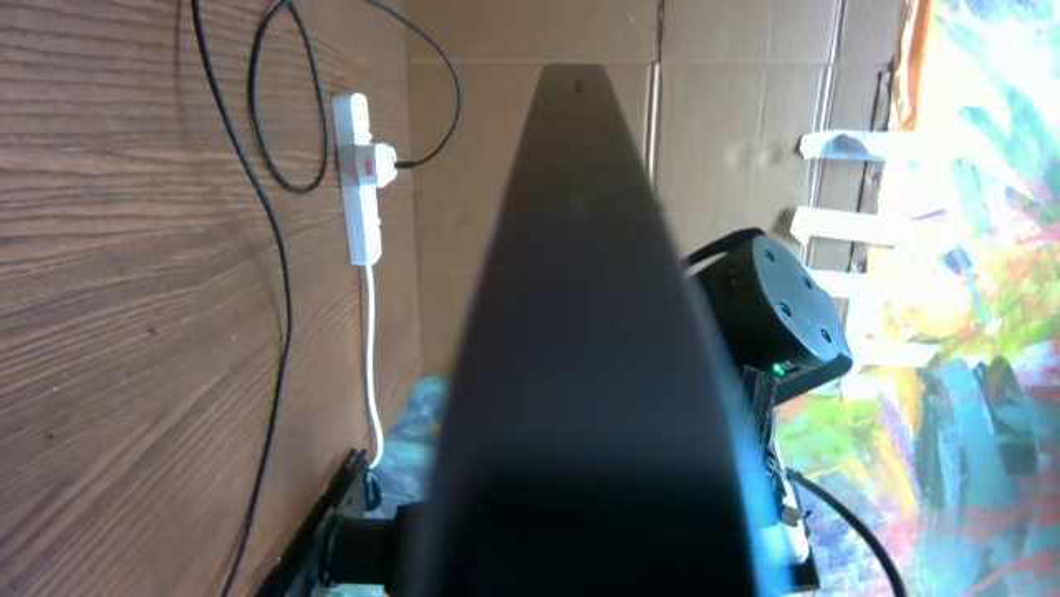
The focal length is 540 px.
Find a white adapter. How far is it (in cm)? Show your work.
Location: (366, 158)
Endpoints: (358, 94), (379, 256)
Apparent size = sqrt((379 - 358)**2 + (256 - 94)**2) = 163 px
Physical size ~ 20.3 cm
Distance = focal length * physical size / apparent size = 540 * 20.3 / 163 = 67.3 cm
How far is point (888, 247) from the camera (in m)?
1.027
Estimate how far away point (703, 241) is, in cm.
103.1
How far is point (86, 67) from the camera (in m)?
0.286
